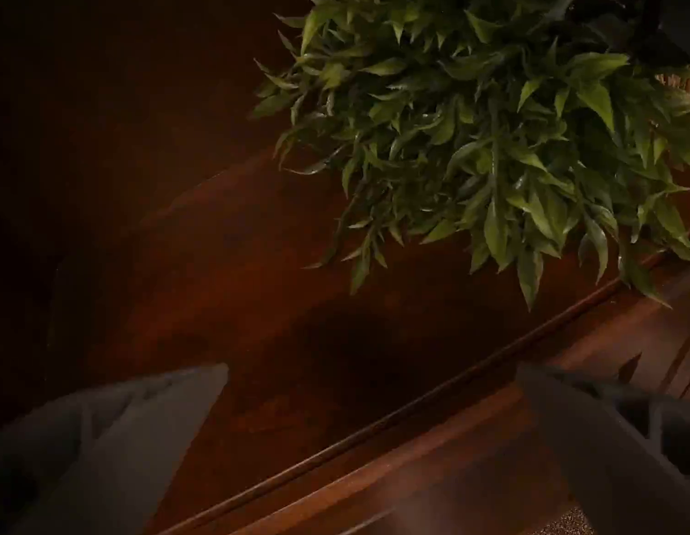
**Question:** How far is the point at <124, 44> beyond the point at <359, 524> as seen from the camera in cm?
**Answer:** 4.6 cm

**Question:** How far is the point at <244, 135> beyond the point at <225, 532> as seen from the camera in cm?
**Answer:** 17.2 cm

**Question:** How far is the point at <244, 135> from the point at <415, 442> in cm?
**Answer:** 29.4 cm

